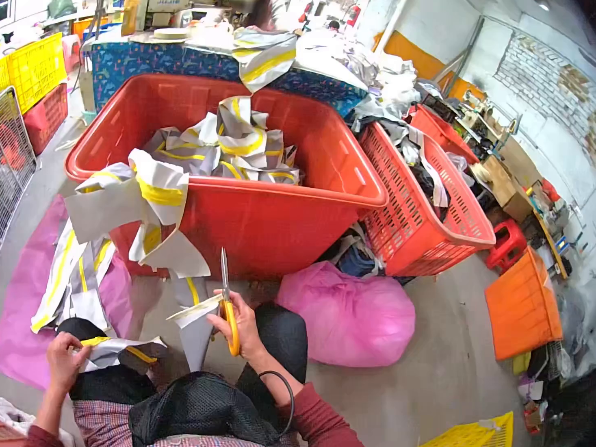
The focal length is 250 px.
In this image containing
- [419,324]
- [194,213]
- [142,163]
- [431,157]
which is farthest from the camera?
[419,324]

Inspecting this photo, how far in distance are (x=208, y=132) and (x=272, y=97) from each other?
29.9 cm

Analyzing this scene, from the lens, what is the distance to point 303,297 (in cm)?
90.5

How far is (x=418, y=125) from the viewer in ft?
6.791

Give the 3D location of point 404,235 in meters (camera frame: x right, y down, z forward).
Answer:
(0.359, 0.036, 0.784)

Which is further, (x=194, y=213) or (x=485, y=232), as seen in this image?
(x=485, y=232)

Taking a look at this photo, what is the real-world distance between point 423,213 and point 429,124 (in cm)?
172.6

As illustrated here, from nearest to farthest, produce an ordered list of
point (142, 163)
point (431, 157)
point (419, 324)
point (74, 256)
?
point (142, 163) → point (74, 256) → point (431, 157) → point (419, 324)

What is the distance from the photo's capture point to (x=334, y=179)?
35.79 inches

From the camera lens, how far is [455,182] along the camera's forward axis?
0.997m

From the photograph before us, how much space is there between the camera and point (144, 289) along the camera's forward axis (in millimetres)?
796

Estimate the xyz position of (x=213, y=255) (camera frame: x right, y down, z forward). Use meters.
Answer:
(-0.255, 0.097, 0.721)

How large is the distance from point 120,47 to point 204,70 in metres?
0.350

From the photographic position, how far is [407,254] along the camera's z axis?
79.8 centimetres

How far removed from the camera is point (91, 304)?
623 mm

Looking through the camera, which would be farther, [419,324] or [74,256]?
[419,324]

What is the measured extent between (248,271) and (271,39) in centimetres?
89.1

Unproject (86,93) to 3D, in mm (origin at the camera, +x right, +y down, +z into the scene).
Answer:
(-817, -552, 629)

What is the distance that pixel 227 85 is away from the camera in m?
0.859

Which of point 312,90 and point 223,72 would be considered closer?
point 223,72

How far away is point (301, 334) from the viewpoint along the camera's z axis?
507mm

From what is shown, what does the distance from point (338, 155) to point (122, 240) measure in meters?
0.786

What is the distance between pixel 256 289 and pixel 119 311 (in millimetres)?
532
